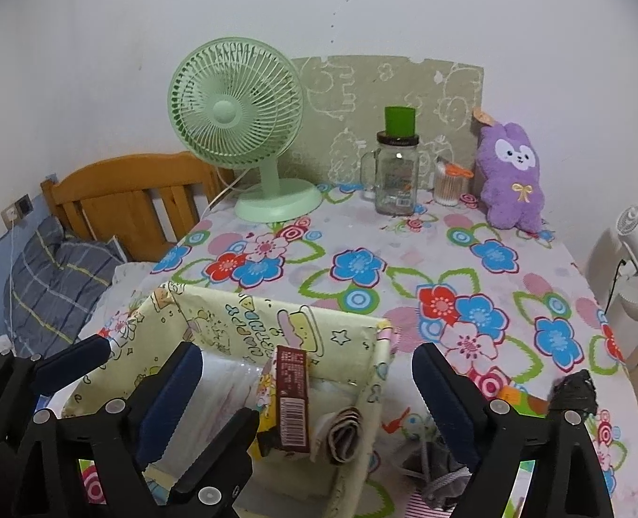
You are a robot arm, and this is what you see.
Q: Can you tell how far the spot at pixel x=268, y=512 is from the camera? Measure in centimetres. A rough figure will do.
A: 15 centimetres from the camera.
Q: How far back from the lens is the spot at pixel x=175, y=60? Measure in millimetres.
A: I'd say 511 millimetres.
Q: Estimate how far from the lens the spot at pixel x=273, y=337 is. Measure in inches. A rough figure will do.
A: Around 9 inches.
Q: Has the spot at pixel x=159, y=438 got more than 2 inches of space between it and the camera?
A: yes
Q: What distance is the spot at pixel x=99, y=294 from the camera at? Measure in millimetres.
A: About 675 millimetres from the camera.
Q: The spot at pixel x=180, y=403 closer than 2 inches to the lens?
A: no
